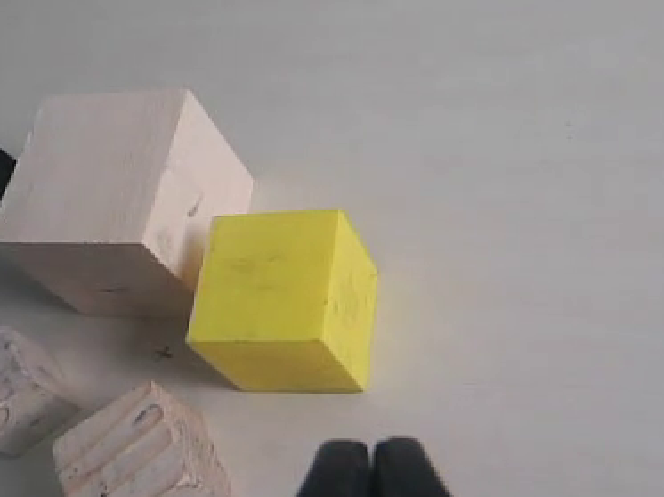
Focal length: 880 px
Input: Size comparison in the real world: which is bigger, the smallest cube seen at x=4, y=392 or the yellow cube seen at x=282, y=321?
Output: the yellow cube
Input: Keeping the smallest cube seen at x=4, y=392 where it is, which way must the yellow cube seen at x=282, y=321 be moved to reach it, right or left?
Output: left
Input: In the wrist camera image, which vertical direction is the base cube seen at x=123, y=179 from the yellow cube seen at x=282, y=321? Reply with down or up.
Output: up
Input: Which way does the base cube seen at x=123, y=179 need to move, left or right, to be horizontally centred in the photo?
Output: right
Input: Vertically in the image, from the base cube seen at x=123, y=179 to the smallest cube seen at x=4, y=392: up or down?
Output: down
